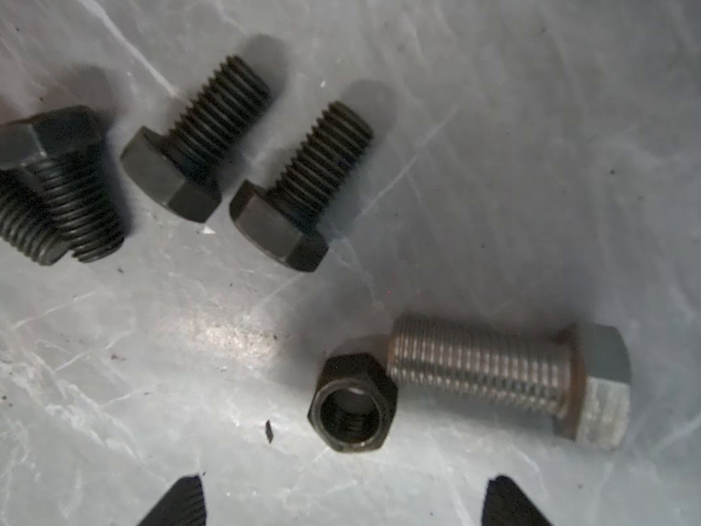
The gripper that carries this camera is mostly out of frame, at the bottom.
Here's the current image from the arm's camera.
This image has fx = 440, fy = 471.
would 5 cm of forward travel leave the gripper short of the black nut at (350, 431) No
The silver bolt at (569, 378): offset from the fingertips, in the hand frame, in centimeters? right by 4.8, up by 2.5, forward by 0.8
How far across, left or right, is the black nut at (350, 431) from the jaws, in centimeters? right by 0.3
